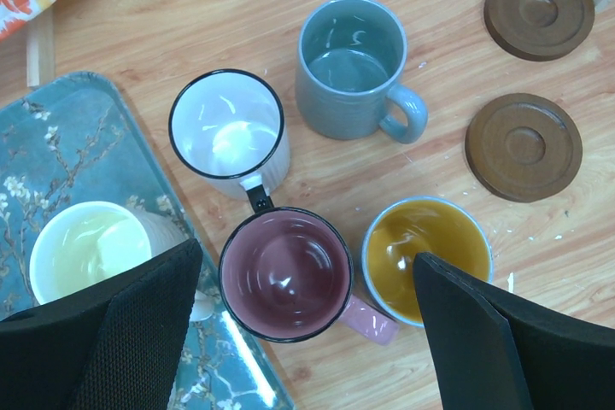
Input: Do I correct left or right to get aligned with the pink cup at column 286, row 273?
Output: Left
Input: Relative to my fingertips, how far to the side is the grey-blue cup at column 352, row 68?
Output: 1.7 inches to the right
Input: Left or right: which way must the jaws travel to line up with the cream cup at column 92, row 252?
Output: Left
Input: How far do the fingertips need to slide left or right to match up with the white dark-rimmed cup at column 228, row 128?
Output: 2.9 inches to the left
Input: From the tips of the fingers, how far forward along the approach axis is the grey-blue cup at column 352, row 68?
Output: Around 10.8 inches
Input: depth from camera for the white dark-rimmed cup at column 228, row 128
Output: Around 13.2 inches
